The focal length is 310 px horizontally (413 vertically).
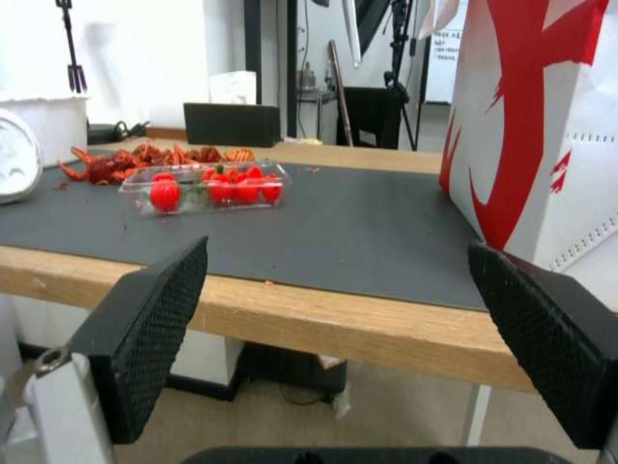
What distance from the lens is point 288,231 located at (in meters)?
0.345

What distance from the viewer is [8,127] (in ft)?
1.267

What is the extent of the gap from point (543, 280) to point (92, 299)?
0.306 metres

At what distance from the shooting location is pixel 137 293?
8.9cm

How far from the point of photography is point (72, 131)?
1.892 feet

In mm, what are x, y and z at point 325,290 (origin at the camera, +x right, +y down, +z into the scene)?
(11, 35, 248)

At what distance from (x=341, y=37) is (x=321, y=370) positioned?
6.994 ft

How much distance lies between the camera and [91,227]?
346mm

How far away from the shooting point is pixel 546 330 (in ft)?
0.262

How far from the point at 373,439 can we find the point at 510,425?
0.501 m

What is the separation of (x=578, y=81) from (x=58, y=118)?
0.713 metres

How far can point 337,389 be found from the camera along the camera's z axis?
1.163 metres

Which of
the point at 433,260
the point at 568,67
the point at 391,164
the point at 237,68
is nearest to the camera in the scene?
the point at 568,67

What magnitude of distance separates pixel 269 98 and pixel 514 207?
108.3 cm

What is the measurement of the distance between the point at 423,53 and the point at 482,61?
2.313 meters

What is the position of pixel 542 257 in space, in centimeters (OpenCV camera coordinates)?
(17.1, 1.4, 22.9)

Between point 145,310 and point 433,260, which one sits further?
point 433,260

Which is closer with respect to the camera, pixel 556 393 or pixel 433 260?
pixel 556 393

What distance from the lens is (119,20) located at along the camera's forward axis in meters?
0.874

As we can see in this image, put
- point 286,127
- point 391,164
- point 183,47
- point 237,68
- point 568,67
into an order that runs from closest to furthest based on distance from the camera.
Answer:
point 568,67 < point 391,164 < point 183,47 < point 237,68 < point 286,127

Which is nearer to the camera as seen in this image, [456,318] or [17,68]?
[456,318]

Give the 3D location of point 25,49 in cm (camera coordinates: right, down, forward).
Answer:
(-88.0, -42.4, 94.8)

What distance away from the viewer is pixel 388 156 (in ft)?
2.402
